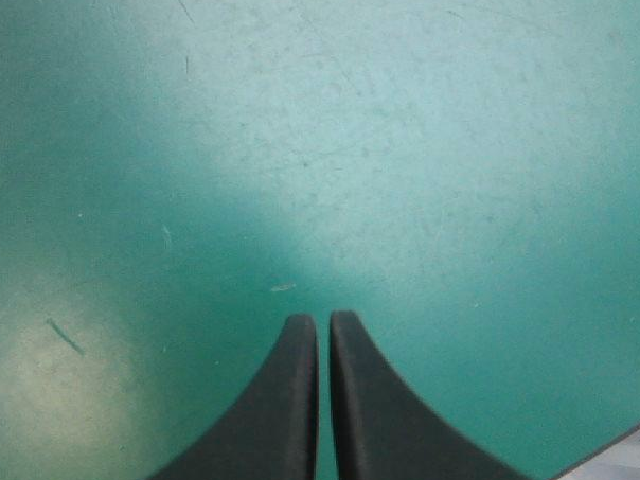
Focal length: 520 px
Q: Distance of the surface at (356, 356) from the lens? Roughly is fine.
A: 4 inches.
Q: Say the depth of the surface at (80, 268). Roughly is fine.
A: 8 inches.
Q: How far does the surface at (555, 197) lie from the point of view of this shot? Roughly is fine.
A: 9 inches.
Q: Of the two, the surface at (490, 23) and the surface at (377, 436), which is closest to the camera?
A: The surface at (377, 436).
Q: what depth is the surface at (539, 416) at
Roughly is fine.
A: 9 inches.
Q: In this picture, how far from the camera is the surface at (185, 114)? Roughly is fine.
A: 8 inches.
